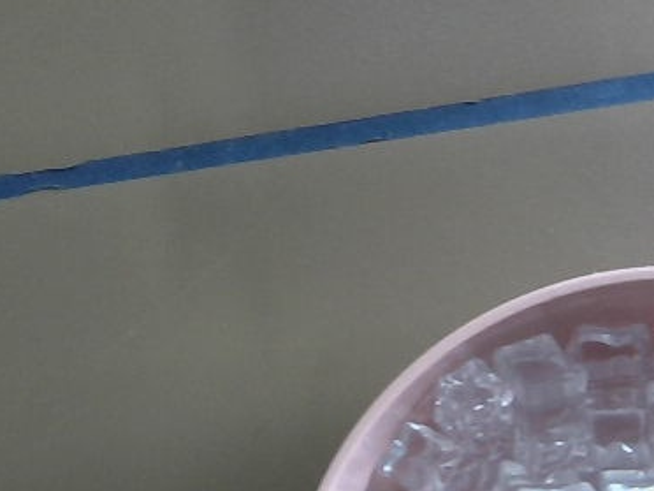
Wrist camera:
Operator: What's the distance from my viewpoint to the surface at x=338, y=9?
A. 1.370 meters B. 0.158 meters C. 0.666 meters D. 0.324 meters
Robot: D
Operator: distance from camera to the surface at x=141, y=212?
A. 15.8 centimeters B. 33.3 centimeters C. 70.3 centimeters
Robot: B
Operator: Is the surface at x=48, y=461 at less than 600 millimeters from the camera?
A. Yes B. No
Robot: A
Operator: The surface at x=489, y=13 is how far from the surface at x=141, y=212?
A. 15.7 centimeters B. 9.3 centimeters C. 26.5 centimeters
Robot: A
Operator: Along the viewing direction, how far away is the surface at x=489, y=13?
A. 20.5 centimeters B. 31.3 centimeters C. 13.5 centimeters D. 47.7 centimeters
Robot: B
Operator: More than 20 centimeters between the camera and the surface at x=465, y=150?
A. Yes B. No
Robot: A
